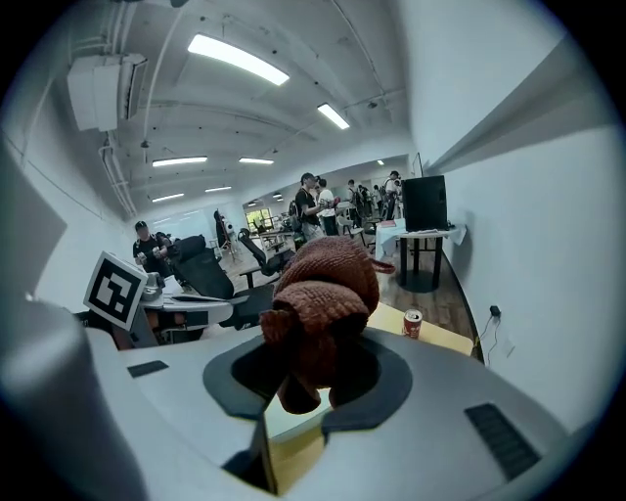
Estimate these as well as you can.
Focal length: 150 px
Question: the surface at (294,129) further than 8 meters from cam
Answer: No.

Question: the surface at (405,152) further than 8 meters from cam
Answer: No.

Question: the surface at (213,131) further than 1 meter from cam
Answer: Yes.

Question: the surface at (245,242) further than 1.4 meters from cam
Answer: Yes.

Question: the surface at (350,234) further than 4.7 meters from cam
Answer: No.

